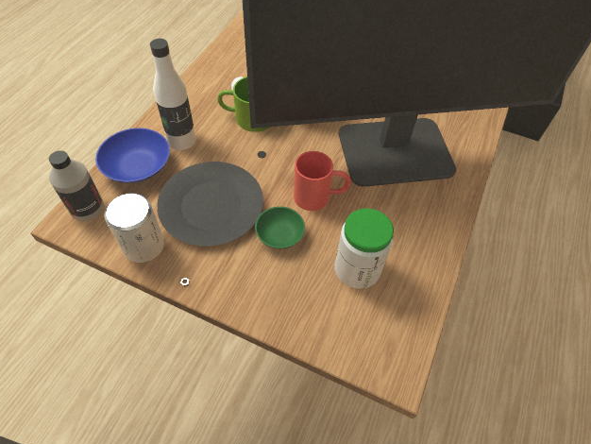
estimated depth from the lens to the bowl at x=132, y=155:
95 centimeters
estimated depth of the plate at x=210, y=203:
89 centimeters
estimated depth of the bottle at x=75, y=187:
79 centimeters
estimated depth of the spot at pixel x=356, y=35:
73 centimeters
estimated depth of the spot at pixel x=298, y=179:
84 centimeters
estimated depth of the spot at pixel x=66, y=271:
180 centimeters
